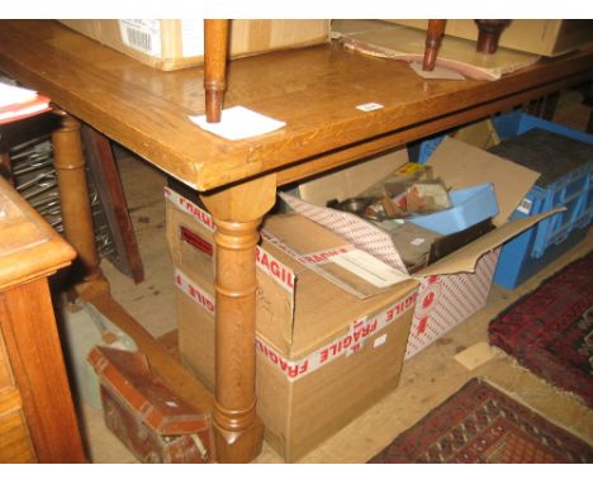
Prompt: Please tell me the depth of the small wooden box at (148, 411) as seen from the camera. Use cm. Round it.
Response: 207cm

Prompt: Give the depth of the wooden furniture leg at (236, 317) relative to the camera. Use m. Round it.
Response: 1.93m

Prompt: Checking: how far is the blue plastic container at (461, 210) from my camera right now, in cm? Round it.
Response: 251cm

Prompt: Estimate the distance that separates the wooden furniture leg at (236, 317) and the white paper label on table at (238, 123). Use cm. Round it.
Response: 47cm

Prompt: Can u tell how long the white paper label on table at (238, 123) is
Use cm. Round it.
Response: 19cm

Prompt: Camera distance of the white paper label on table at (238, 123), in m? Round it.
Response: 1.71m

